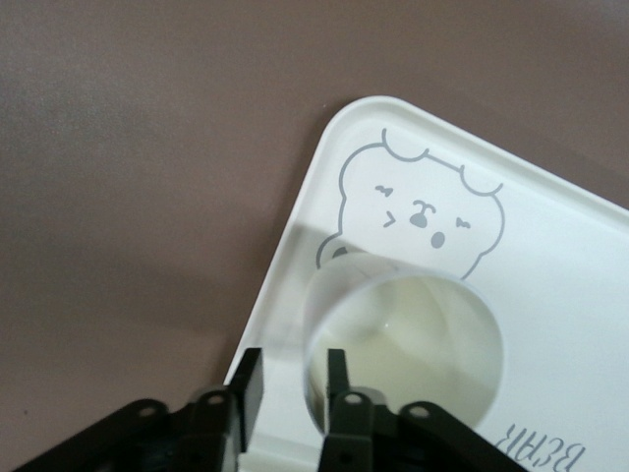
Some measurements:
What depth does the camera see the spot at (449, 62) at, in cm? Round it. 20 centimetres
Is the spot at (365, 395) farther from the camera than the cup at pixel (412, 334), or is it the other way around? the cup at pixel (412, 334)
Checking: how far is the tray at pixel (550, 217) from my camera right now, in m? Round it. 0.22 metres
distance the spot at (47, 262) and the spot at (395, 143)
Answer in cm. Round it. 19 centimetres
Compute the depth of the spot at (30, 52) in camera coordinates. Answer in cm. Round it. 18 centimetres
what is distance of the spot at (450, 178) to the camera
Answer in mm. 208 millimetres
